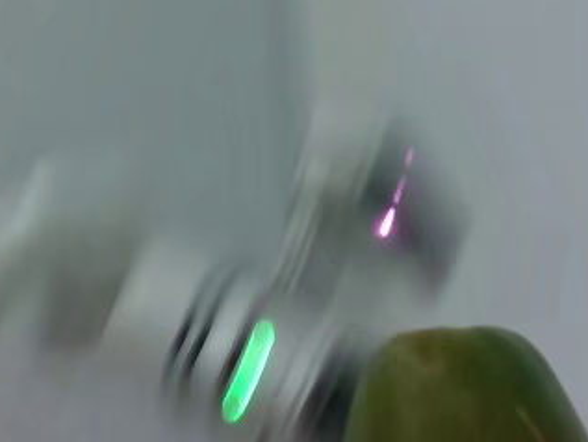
distance from camera to the surface at x=282, y=13 - 81.7 centimeters.
depth to the surface at x=26, y=15 - 75.7 centimeters.
range the surface at x=299, y=19 to the surface at x=574, y=39 - 24.5 centimeters.
depth at the surface at x=112, y=90 - 78.0 centimeters.
